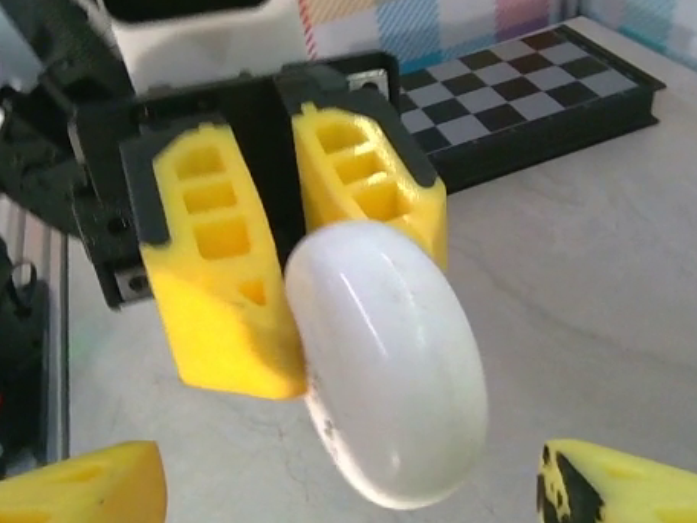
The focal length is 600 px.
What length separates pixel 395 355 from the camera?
84 mm

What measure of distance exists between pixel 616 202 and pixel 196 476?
0.415 metres

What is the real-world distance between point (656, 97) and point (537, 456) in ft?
1.477

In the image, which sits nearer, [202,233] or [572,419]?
[202,233]

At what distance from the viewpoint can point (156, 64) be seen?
16.4cm

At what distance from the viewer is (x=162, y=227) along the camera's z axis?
0.118m

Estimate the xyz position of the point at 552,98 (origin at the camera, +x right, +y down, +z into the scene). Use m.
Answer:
(0.204, -0.163, 0.598)

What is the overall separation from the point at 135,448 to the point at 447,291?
0.050 m

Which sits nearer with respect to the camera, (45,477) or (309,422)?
(45,477)

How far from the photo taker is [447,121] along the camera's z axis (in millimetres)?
599

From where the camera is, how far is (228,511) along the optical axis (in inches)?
15.33

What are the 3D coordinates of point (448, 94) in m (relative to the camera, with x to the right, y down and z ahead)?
(0.106, -0.178, 0.636)

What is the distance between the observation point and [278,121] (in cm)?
16.4

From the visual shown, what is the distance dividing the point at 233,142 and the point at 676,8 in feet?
2.451

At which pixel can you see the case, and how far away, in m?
(387,360), 0.084 m

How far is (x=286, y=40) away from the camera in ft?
0.571

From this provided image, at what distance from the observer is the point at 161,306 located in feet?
0.383

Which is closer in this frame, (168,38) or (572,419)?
(168,38)
